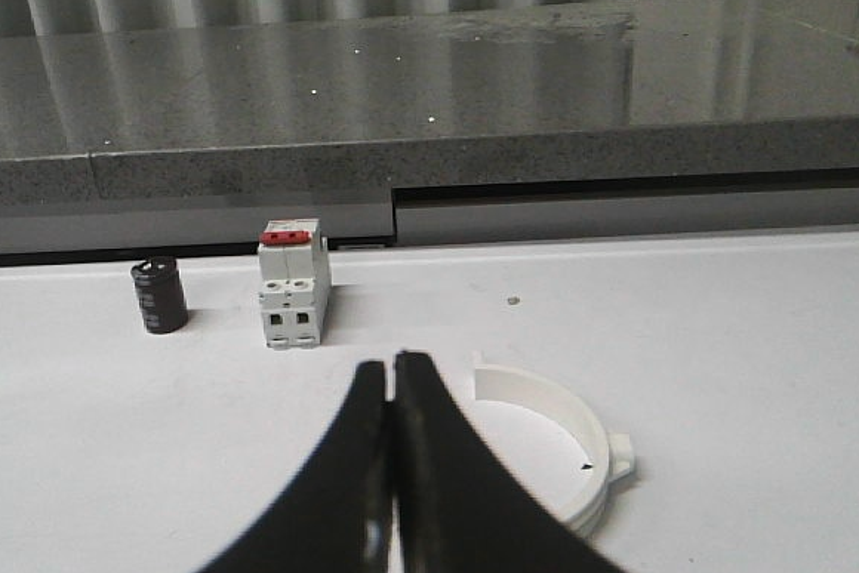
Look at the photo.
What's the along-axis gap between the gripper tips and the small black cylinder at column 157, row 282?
34.0 cm
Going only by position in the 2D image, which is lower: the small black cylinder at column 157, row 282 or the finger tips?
the finger tips
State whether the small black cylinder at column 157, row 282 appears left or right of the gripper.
left
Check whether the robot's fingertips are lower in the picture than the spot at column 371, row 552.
no
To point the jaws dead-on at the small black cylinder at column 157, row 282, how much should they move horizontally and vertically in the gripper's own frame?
left: 15.8 cm and down: 14.2 cm
